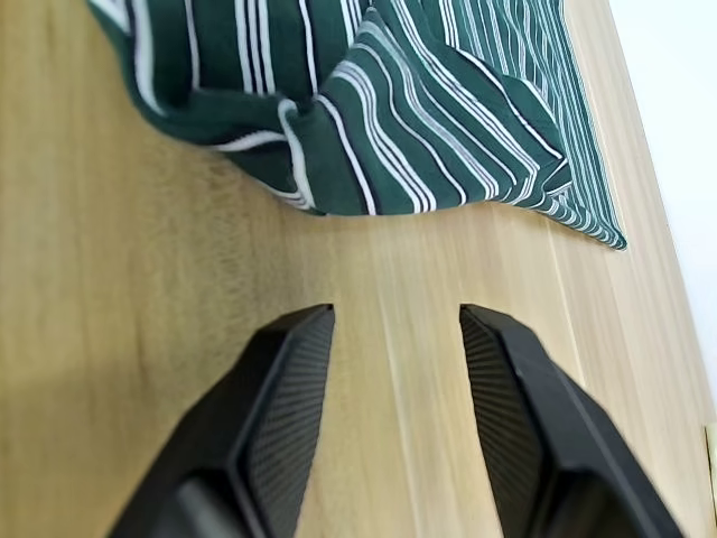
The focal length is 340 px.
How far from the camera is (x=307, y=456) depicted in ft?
0.263

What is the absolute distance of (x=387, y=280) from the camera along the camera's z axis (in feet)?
0.469

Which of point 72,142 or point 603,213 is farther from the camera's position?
point 603,213

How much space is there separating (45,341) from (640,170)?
68.2 cm

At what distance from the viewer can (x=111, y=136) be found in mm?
88

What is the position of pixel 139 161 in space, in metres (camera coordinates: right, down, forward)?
(-0.060, -0.034, 0.091)

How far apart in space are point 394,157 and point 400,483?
129mm

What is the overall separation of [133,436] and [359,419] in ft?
0.224

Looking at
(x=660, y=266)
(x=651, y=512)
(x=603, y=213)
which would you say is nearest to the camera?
(x=651, y=512)

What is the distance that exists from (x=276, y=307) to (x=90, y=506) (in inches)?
2.47

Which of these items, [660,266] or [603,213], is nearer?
[603,213]

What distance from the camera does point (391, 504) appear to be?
0.125m

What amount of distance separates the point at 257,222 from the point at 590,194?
13.69 inches

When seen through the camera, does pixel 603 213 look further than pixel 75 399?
Yes

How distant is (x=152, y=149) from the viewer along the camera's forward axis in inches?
3.67

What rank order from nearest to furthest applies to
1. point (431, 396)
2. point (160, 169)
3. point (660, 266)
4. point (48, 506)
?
point (48, 506) < point (160, 169) < point (431, 396) < point (660, 266)

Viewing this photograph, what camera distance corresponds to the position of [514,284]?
21.3cm

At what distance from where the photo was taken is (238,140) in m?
0.099

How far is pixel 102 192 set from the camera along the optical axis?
85mm

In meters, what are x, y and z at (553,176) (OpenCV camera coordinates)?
(0.135, -0.080, 0.243)

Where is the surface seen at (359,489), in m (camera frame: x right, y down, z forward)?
(-0.002, 0.069, 0.117)

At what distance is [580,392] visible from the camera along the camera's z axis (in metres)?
0.063

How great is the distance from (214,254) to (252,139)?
0.035 metres
